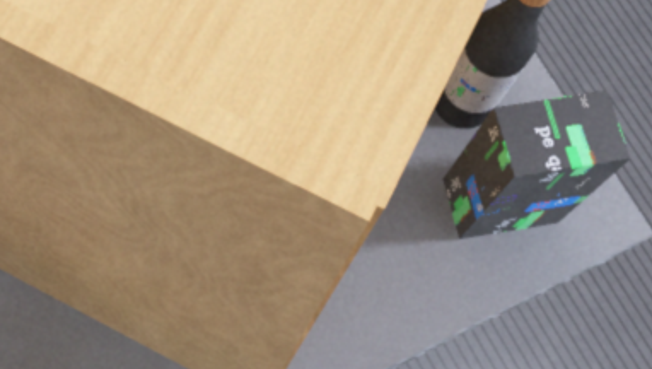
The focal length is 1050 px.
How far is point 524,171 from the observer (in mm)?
879

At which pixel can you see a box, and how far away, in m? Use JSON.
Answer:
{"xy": [535, 163], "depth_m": 0.884}

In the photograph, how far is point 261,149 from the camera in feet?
1.515

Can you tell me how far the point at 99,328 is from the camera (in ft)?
3.108

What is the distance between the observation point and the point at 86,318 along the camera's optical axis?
0.949m

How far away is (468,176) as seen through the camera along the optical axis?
980mm

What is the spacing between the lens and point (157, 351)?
0.941 m

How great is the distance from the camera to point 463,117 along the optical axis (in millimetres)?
1049

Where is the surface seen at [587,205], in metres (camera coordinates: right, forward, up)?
(0.255, 1.064, -0.021)

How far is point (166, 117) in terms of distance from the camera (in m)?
0.461
